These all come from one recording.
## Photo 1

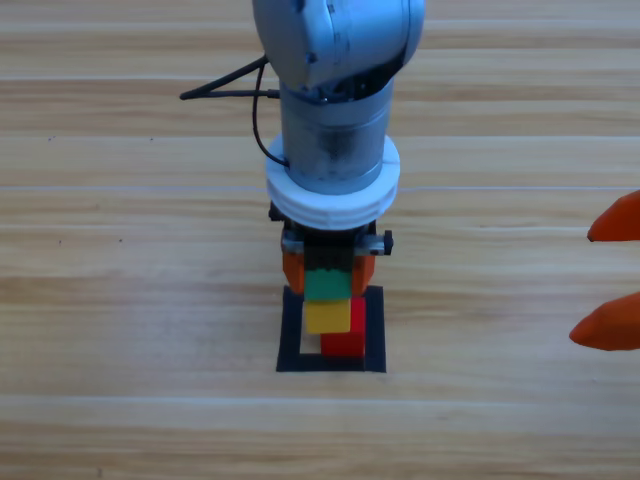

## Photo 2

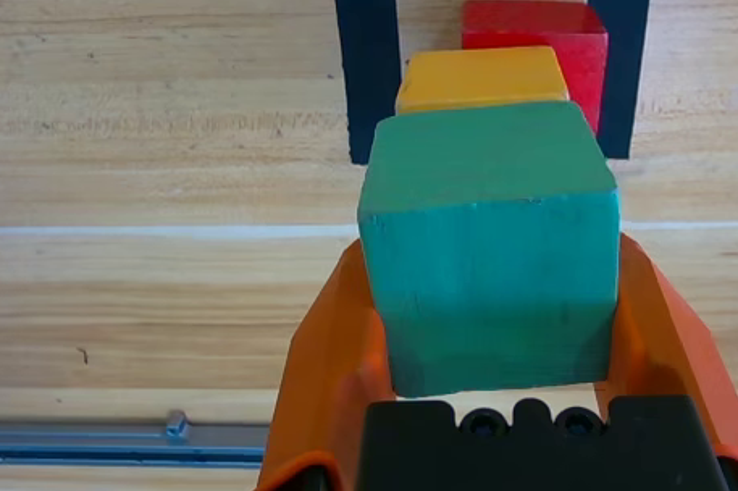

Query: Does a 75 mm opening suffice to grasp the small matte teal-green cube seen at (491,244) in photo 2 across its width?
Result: Yes
